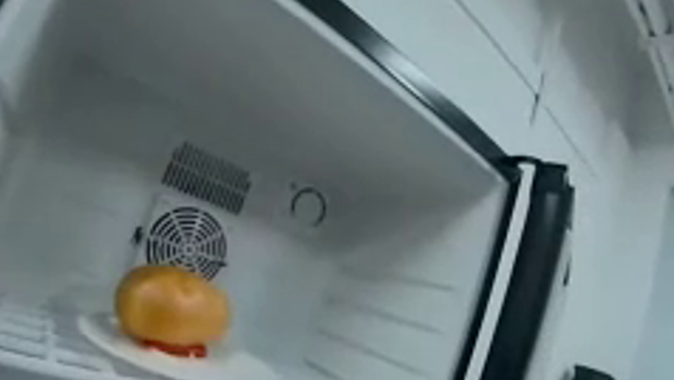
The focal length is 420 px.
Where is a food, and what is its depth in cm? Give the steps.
Location: (176, 313)
Opposite edges: (117, 311), (227, 311)
Size in pixels = 227 - 117 = 110 px
Physical size: about 7.9 cm
Depth = focal length * physical size / size in pixels = 420 * 7.9 / 110 = 30.2 cm
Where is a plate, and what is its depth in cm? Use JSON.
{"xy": [233, 372], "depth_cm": 29.7}
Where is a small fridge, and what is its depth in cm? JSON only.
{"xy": [134, 86], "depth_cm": 35.5}
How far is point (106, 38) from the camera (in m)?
0.288
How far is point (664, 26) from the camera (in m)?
1.696
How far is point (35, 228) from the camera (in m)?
0.314
